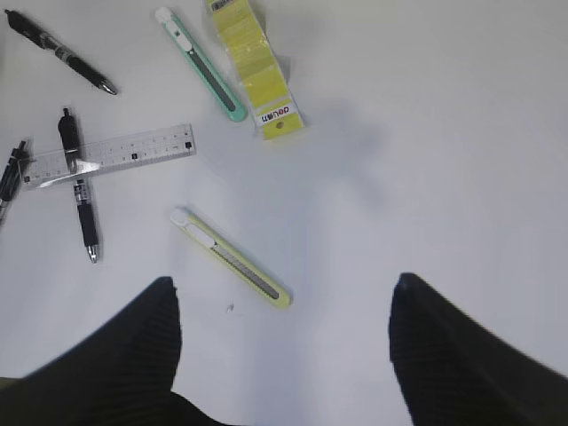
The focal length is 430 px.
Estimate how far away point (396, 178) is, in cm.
37.0
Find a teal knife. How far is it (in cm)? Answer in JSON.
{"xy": [233, 106], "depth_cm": 38.8}
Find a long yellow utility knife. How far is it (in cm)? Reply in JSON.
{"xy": [186, 221], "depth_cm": 38.0}
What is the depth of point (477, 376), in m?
0.072
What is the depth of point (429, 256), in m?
0.361
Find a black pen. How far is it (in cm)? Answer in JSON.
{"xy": [20, 24], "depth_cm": 42.2}
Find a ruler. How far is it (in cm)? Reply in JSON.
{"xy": [125, 153], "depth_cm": 40.1}
